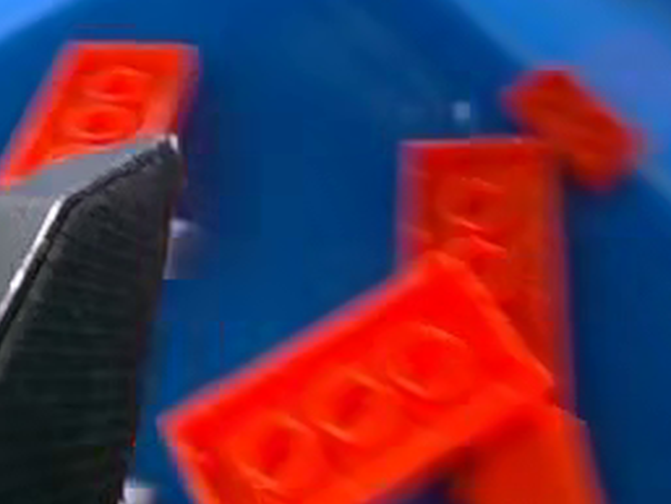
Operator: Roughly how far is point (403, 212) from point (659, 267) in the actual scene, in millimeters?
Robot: About 52 millimeters
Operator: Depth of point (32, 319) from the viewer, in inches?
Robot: About 2.7 inches
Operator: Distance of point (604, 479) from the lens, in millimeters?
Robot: About 178 millimeters
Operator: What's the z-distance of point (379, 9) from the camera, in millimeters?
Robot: About 250 millimeters
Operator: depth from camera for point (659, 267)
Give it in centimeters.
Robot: About 19.7 centimeters
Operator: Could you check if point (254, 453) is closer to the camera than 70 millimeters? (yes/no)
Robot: No
